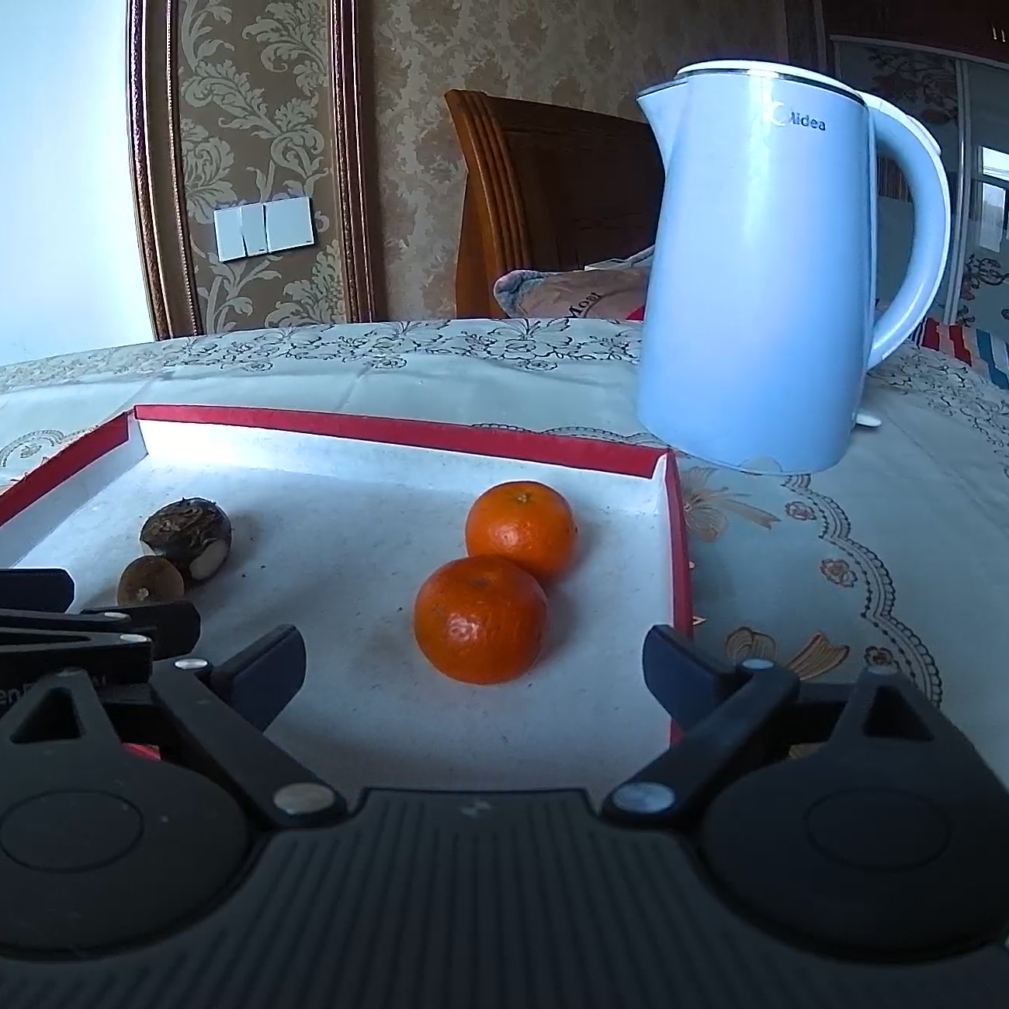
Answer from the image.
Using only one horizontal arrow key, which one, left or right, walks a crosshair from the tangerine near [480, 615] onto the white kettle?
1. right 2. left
1
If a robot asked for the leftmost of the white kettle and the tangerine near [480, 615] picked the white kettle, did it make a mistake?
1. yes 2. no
1
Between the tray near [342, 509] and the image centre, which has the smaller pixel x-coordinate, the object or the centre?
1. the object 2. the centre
1
